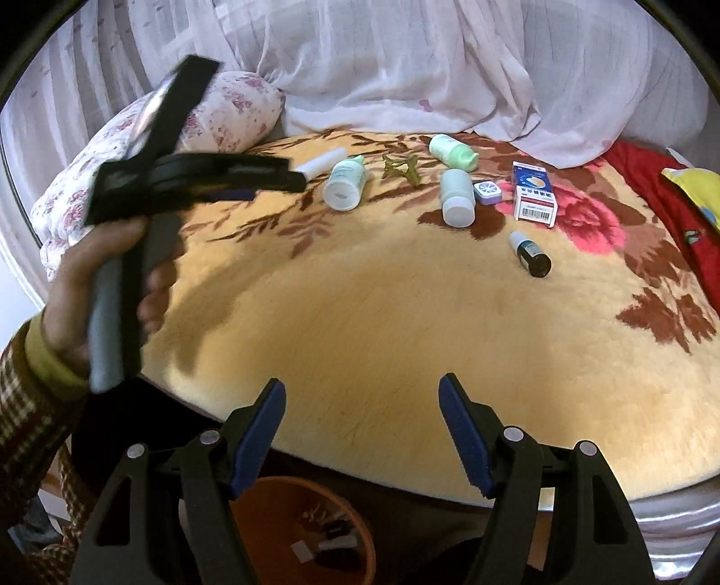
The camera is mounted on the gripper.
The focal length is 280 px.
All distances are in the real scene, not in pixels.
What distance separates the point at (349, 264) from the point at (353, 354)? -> Straight line: 3.9 inches.
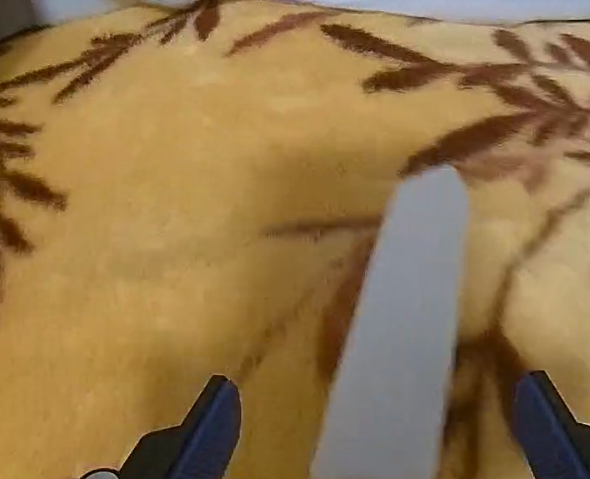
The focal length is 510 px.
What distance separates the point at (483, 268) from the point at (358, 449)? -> Straight line: 3.6 inches.
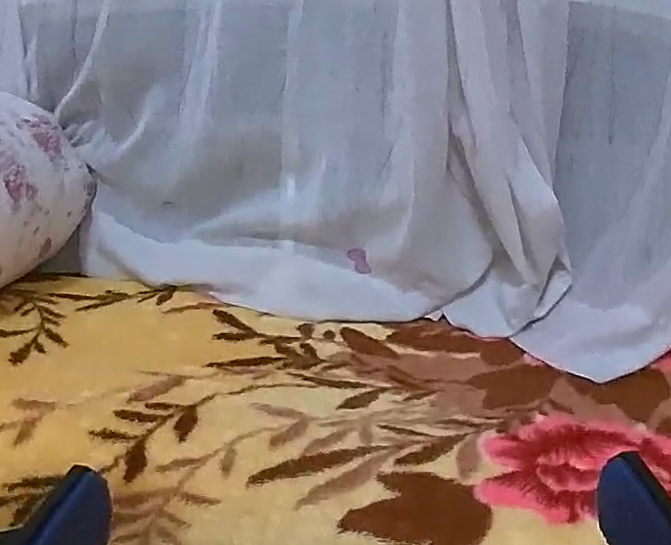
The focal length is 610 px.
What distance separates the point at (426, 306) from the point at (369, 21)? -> Straight line: 13.3 inches.
